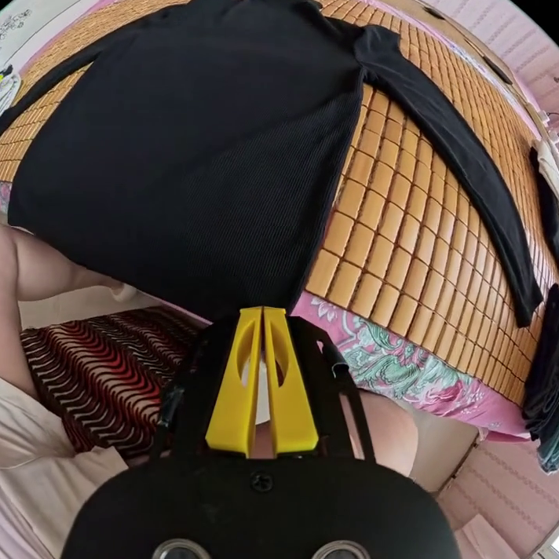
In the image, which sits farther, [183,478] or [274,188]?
[274,188]

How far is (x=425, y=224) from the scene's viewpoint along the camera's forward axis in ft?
0.673

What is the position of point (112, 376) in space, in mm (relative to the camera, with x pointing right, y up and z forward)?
(-245, -135, 244)

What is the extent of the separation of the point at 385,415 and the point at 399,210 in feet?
0.718

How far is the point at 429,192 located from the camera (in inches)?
8.21

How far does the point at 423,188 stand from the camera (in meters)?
0.207

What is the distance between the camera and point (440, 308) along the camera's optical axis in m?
0.199

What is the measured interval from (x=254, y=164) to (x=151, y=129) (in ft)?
0.398

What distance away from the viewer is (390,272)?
0.195 metres

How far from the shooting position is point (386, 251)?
196 millimetres

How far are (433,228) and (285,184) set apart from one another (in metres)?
0.163

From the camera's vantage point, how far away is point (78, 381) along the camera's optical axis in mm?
201

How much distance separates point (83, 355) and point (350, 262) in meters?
0.382

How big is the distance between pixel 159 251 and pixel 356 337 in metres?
0.197

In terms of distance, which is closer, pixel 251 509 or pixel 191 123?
pixel 251 509

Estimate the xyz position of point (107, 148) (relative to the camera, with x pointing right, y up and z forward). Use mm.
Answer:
(-181, 151, 174)

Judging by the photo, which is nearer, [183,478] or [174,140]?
[183,478]

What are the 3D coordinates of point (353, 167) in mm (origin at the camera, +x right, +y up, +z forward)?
(73, 111, 199)

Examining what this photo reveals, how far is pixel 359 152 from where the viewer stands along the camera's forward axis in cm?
20.1

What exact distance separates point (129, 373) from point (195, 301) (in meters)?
0.219

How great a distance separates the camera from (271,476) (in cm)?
3.9
